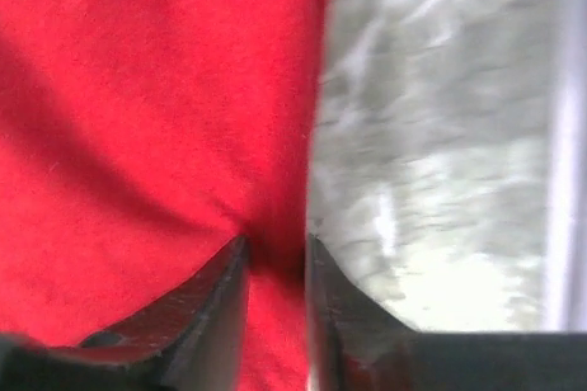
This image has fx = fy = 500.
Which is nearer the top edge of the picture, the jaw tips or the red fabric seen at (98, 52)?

The red fabric seen at (98, 52) is nearer the top of the picture than the jaw tips.

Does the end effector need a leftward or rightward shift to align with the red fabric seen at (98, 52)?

Left, judging by the image.

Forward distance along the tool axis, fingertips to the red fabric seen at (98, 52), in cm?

4.6 cm ahead.

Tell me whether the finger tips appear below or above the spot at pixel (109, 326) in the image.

In the image, the finger tips are above the spot at pixel (109, 326).

